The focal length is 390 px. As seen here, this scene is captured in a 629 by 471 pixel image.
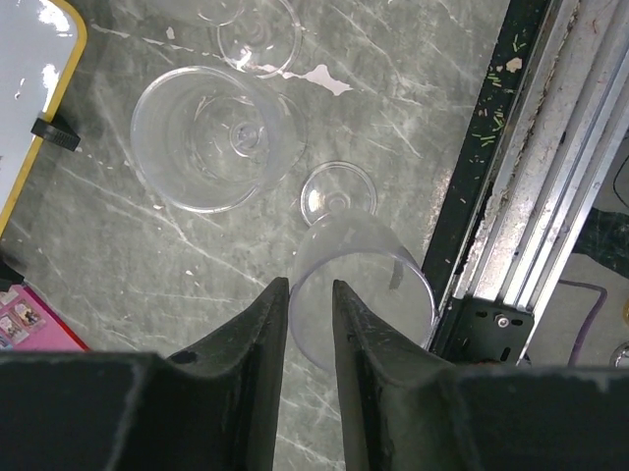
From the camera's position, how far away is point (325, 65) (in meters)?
0.309

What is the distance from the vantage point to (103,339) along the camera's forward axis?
0.387 metres

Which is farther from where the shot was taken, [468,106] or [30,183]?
[30,183]

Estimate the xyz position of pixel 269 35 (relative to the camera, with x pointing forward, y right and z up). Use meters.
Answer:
(0.304, -0.035, 0.161)

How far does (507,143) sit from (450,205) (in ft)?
0.228

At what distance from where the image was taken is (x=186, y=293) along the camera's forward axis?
0.370 metres

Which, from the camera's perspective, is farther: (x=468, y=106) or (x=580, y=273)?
(x=580, y=273)

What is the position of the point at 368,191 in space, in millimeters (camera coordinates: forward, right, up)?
(337, 48, 40)

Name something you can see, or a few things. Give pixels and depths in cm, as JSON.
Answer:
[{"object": "pink card", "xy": [25, 319], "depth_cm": 37.6}]

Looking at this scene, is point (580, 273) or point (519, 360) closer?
point (519, 360)

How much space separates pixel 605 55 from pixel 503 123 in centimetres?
8.5

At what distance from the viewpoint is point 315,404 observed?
40.3cm

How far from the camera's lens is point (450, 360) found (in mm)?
370

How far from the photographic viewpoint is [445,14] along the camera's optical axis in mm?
296

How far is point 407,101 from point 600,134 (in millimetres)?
165

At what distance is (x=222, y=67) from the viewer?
31.3cm

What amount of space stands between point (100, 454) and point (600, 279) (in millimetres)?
1302

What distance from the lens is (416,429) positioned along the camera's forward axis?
0.116 ft
